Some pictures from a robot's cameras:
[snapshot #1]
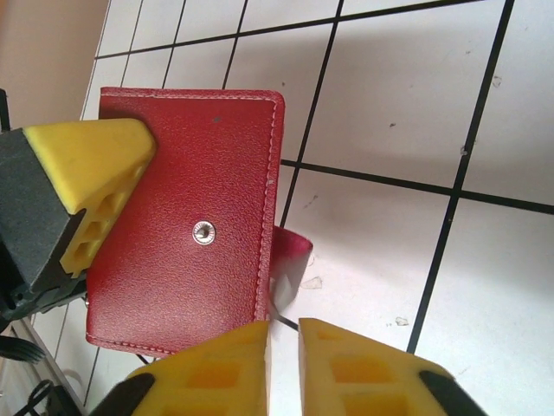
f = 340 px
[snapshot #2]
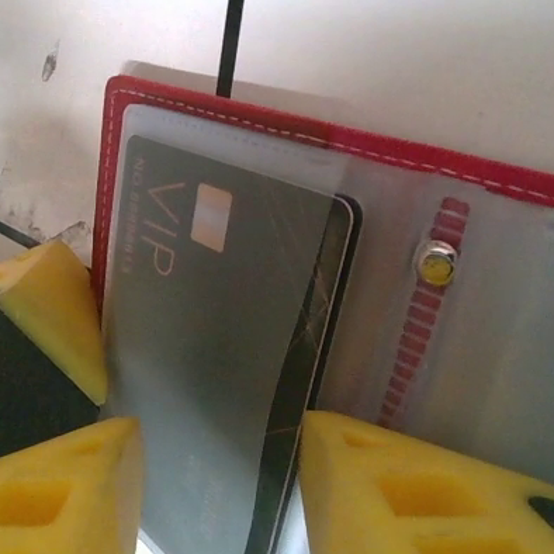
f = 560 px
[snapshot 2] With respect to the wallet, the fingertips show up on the left side of the frame.
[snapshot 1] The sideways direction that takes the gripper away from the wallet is right.
